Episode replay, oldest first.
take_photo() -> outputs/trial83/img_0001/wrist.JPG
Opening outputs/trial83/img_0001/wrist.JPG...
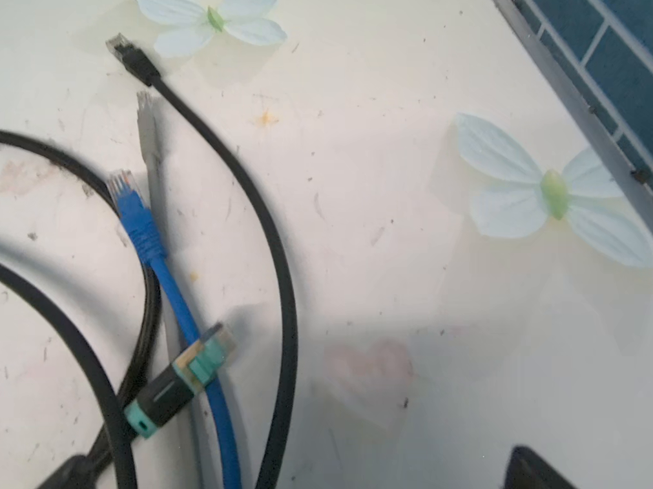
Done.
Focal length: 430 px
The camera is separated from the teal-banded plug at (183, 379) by 6.0 in.
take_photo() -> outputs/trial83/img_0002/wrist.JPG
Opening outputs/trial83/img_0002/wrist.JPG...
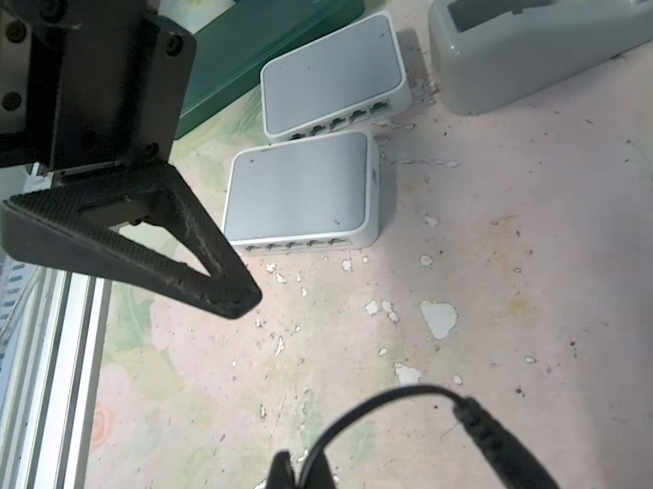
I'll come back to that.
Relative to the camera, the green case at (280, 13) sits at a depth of 13.3 in.
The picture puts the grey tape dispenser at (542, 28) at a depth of 9.3 in.
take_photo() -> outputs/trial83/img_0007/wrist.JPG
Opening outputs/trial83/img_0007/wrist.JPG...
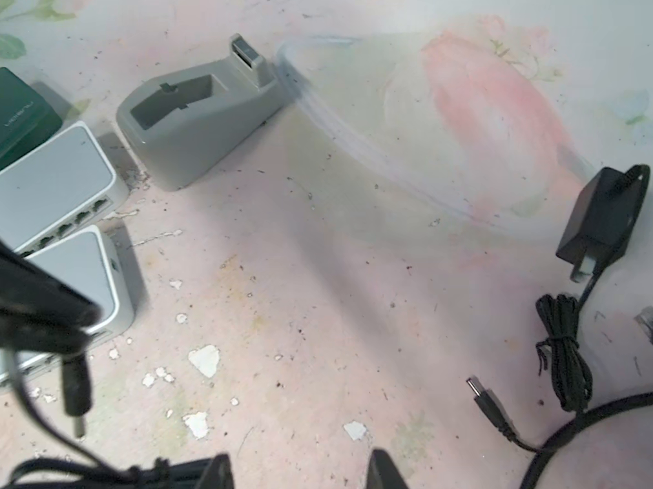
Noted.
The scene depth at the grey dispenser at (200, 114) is 11.6 in.
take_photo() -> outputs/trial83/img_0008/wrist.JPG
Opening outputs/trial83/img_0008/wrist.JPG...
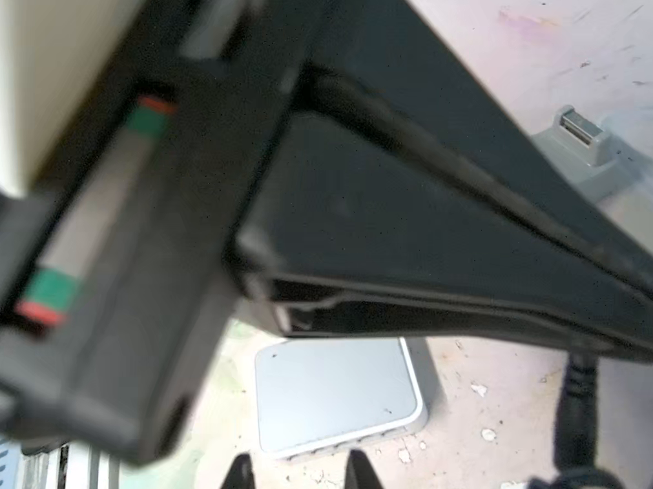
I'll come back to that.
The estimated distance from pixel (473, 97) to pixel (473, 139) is 0.3 in.
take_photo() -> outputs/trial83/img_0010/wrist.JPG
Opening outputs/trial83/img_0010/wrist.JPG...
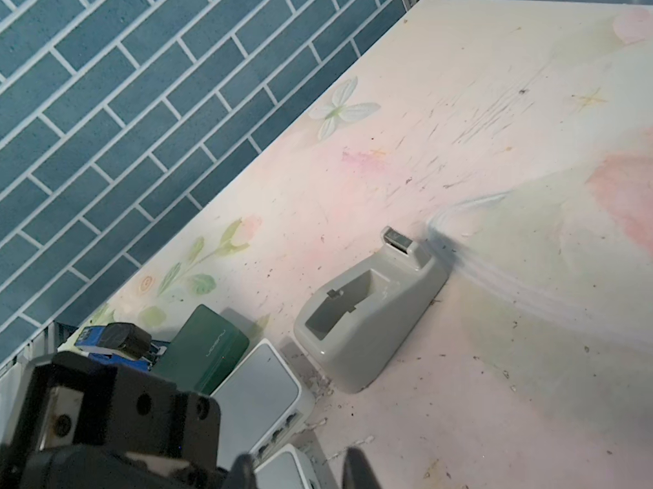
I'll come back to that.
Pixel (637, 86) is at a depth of 14.9 in.
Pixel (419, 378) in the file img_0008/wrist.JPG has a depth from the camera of 11.2 in.
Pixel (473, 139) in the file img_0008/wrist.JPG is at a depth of 2.6 in.
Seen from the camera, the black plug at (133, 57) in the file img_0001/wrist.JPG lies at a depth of 10.1 in.
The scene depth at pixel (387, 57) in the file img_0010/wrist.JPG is 23.6 in.
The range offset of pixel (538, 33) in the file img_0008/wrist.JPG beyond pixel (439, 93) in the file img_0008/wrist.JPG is 13.4 in.
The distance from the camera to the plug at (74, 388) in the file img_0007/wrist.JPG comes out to 4.9 in.
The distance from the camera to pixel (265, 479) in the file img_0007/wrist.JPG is 9.9 in.
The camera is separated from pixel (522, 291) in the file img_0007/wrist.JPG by 11.4 in.
